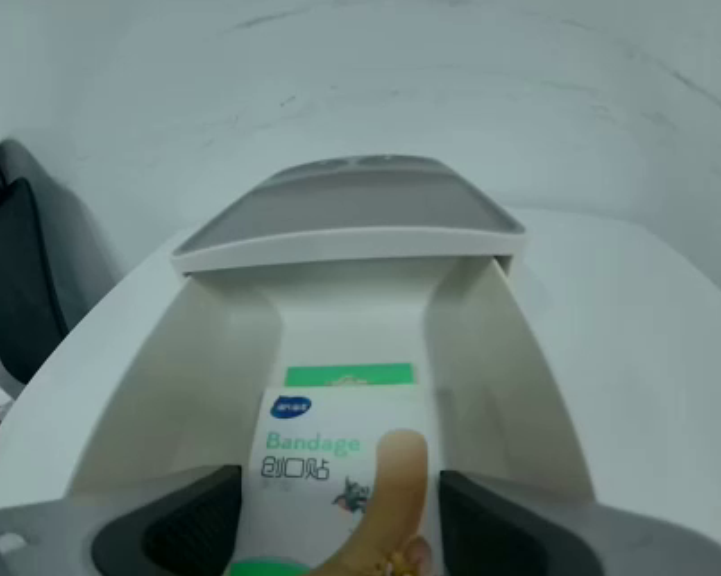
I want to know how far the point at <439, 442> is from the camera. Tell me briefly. Somewhere near 4.3 in.
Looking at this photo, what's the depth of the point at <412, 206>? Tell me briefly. 5.2 in.
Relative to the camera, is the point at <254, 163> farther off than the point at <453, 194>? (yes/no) Yes
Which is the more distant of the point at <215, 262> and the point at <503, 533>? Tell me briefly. The point at <215, 262> lies farther out.
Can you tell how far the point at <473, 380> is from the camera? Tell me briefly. Somewhere near 4.9 in.
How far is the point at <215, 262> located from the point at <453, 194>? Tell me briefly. approx 6.0 in
